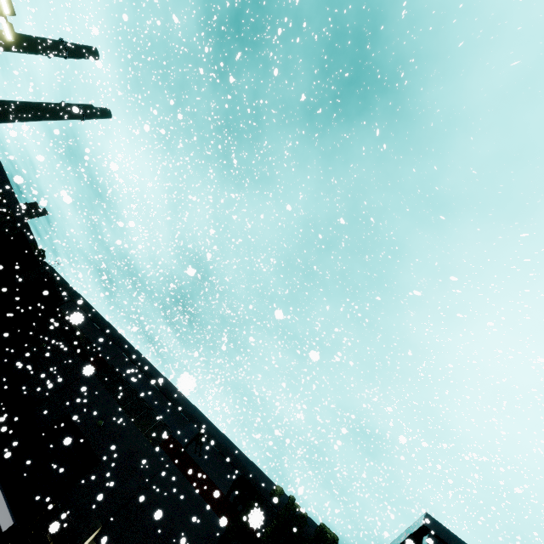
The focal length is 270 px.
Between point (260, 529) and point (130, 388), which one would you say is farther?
point (130, 388)

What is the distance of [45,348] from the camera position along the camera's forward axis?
25.3m

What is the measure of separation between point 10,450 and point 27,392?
4545mm

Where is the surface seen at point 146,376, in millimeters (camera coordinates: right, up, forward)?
(-10897, -9124, 23641)

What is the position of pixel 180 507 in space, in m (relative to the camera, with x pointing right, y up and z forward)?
(-5.58, -14.40, 16.61)

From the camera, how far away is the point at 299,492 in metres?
6.12

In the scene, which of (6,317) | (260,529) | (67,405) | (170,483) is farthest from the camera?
(67,405)

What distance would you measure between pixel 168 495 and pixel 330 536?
10032 mm

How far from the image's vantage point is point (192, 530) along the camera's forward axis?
51.9 feet

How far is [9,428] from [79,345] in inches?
311

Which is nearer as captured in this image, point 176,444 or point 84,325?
point 176,444

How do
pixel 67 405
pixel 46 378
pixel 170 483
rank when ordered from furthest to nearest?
pixel 46 378
pixel 67 405
pixel 170 483

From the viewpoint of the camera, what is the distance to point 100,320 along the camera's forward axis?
28.4 meters

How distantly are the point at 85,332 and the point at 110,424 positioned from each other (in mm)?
10989

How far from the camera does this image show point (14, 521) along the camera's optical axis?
15547 millimetres

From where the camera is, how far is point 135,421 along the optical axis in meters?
20.7

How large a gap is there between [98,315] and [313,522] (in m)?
26.6

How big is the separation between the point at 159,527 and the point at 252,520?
1921 cm

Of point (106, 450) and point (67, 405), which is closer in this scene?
point (106, 450)

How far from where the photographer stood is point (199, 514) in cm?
1642

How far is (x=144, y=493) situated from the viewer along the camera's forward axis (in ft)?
56.0

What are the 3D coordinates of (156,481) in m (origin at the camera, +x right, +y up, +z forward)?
(-7.46, -13.56, 17.61)

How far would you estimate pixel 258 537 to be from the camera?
15797 mm
